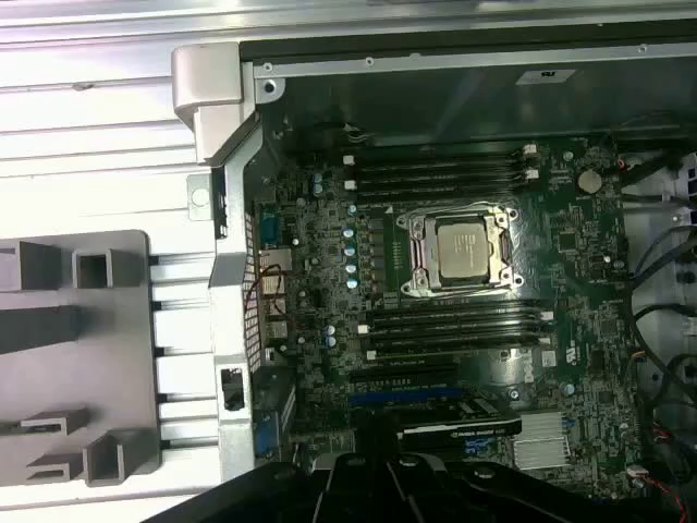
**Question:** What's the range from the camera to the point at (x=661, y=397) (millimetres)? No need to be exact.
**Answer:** 357 millimetres

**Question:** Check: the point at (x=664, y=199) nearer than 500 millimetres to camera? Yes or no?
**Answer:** yes

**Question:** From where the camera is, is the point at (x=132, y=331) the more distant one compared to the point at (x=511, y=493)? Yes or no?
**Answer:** yes

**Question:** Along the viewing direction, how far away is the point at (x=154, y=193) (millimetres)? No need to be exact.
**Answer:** 375 millimetres

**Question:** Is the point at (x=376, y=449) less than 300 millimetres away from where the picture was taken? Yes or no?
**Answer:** yes

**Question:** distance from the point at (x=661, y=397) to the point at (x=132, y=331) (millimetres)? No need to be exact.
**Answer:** 449 millimetres

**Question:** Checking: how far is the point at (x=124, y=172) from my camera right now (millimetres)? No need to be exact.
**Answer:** 376 millimetres

